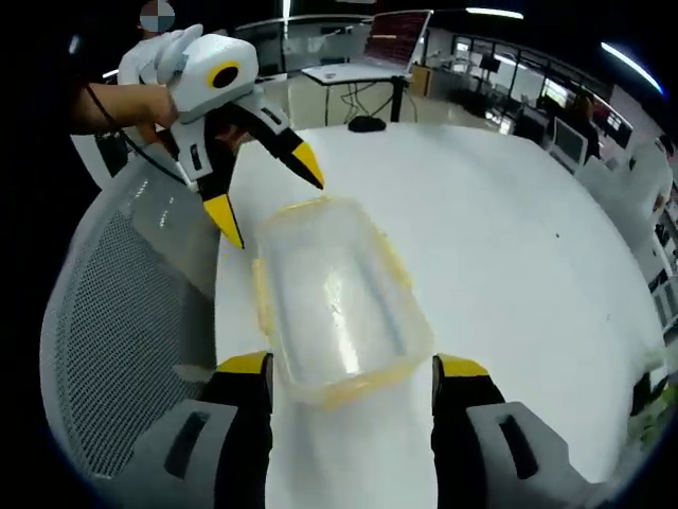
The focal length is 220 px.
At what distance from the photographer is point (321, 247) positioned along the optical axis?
276 mm

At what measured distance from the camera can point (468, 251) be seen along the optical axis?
274 mm

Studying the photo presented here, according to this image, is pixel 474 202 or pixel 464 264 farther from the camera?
pixel 474 202

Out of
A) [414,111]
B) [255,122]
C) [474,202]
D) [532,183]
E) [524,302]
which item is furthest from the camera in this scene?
[414,111]

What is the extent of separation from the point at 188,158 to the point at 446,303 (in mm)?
291

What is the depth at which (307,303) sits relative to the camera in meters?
0.23

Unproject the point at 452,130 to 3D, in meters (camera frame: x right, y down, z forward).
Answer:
(0.324, -0.394, 0.562)

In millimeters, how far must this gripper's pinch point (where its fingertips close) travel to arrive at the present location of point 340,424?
99

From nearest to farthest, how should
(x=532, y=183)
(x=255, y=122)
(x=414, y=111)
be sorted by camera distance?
(x=255, y=122)
(x=532, y=183)
(x=414, y=111)

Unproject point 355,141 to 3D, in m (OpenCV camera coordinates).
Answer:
(0.016, -0.266, 0.465)

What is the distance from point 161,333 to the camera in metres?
0.17

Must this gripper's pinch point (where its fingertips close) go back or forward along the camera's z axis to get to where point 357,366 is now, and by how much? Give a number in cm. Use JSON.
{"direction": "forward", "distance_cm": 6.5}

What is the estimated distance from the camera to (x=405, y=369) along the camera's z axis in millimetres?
189

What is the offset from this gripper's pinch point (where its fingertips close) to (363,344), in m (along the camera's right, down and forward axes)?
(0.004, 0.028, 0.078)

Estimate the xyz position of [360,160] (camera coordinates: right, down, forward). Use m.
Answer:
(0.024, -0.188, 0.406)

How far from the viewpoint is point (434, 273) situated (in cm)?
25.4

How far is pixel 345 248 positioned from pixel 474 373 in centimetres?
21.7

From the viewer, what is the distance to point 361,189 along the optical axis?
0.35 metres

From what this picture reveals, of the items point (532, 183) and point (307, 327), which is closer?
point (307, 327)

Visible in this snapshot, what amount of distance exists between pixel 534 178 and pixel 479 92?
4790 mm

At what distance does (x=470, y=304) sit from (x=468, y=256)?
7.3 cm

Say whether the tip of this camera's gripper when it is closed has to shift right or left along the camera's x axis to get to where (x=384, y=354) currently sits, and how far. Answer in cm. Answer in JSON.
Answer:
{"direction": "right", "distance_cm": 2.3}

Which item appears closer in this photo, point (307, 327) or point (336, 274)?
point (307, 327)

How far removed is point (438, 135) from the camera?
0.52 m

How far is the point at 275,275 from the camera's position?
0.25m

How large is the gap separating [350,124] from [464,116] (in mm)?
3962

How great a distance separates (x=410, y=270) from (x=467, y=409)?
20.7 centimetres
